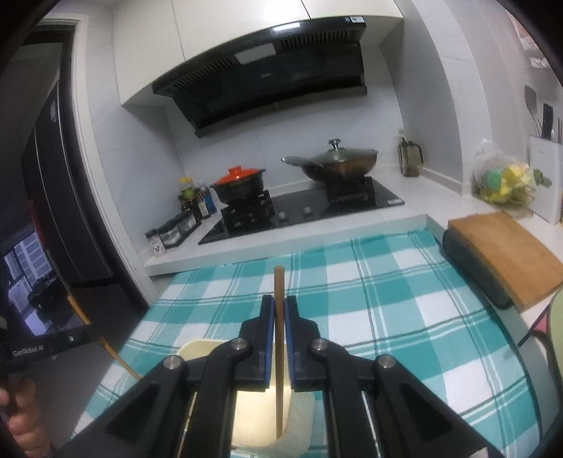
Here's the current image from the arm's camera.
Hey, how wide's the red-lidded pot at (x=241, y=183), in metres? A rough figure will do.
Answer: Maybe 0.20 m.
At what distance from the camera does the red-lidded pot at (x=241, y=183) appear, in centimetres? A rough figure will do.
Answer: Approximately 82 cm.
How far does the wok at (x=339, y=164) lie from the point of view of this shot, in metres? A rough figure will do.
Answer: The camera is 0.67 m from the wok at (x=339, y=164).
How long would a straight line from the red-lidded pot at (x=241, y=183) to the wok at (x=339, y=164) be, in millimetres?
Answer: Somewhere around 377 mm.
